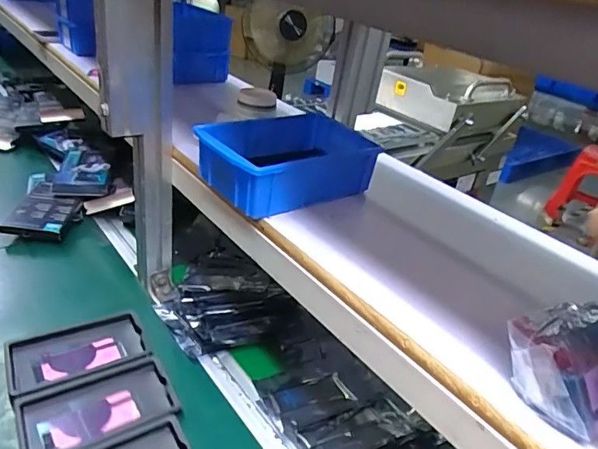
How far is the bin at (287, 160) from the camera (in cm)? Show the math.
Edges: (198, 169), (382, 150)
Actual span ≈ 22.9 cm
Span in the image = sqrt((382 - 198)^2 + (169 - 150)^2) = 185 px
Focal length ≈ 480 px
Depth = focal length * actual span / span in the image = 480 * 22.9 / 185 = 59.4 cm
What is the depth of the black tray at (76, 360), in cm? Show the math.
Edges: (5, 372), (141, 329)
Actual span ≈ 18.2 cm
Span in the image = sqrt((141 - 5)^2 + (372 - 329)^2) = 143 px
Depth = focal length * actual span / span in the image = 480 * 18.2 / 143 = 61.1 cm
